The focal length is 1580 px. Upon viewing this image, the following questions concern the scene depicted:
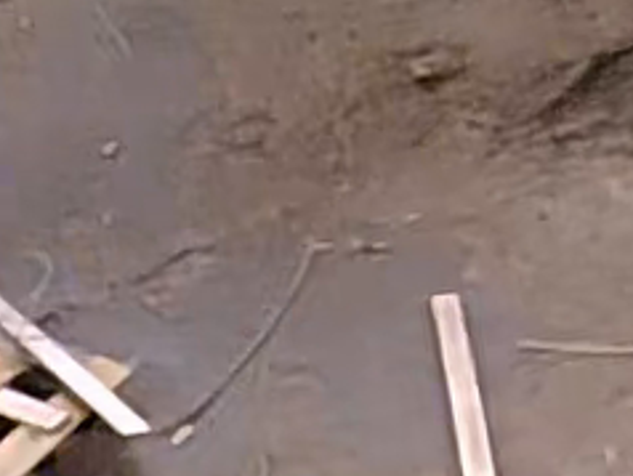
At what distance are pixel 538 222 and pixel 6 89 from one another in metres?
0.458

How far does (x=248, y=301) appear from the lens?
1.065 m

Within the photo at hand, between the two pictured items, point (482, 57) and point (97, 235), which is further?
point (482, 57)

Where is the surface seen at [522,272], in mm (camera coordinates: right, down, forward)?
(140, 24, 1096)

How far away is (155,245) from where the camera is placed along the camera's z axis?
1118 mm

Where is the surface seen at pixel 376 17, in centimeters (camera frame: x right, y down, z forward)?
(5.1, -19.1, 139.9)

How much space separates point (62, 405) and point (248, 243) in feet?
0.755

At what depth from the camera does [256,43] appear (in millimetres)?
1362

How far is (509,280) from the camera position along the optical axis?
1090mm

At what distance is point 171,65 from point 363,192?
0.249m

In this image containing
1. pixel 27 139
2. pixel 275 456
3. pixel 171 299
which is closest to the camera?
pixel 275 456

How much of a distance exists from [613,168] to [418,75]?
197mm

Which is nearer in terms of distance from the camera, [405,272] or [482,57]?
[405,272]

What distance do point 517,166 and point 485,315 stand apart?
19.3 cm

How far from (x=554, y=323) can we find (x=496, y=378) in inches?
2.84

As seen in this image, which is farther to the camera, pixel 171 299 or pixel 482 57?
pixel 482 57

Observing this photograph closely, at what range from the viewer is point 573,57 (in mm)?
1343

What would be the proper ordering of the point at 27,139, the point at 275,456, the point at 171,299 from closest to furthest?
the point at 275,456 < the point at 171,299 < the point at 27,139

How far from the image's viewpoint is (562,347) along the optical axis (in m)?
1.037

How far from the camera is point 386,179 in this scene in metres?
1.200

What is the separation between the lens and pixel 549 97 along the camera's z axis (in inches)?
51.30

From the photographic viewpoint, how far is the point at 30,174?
1.197m

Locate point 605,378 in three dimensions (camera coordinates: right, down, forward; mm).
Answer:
(181, 90, 1017)
